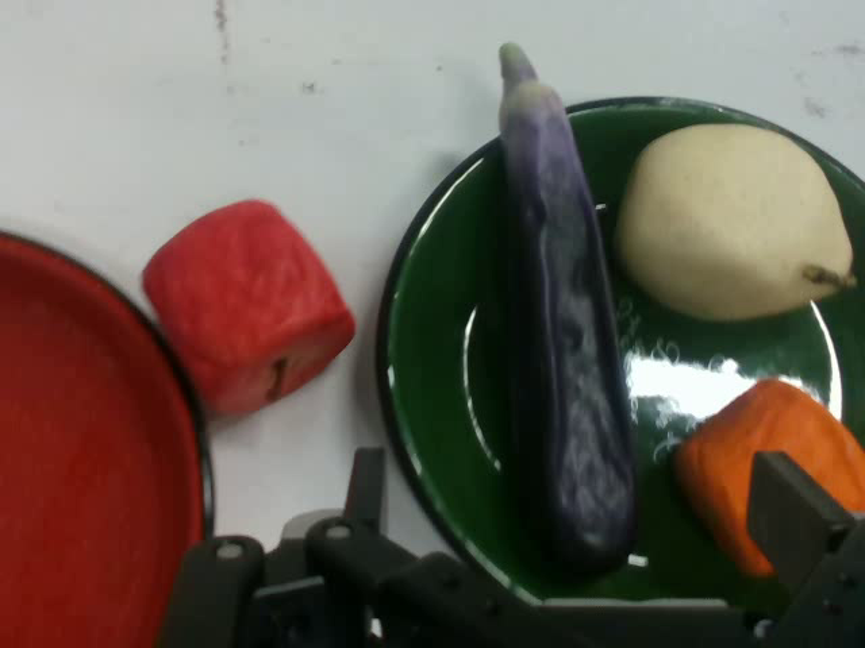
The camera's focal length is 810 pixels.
### Width of the red block greater than 6 in?
No

### depth from camera for the eggplant
In inches, please. Leave out the unit.
11.2

### Guess how far the pear is from the lens. In inches, please. Leave out the unit.
11.5

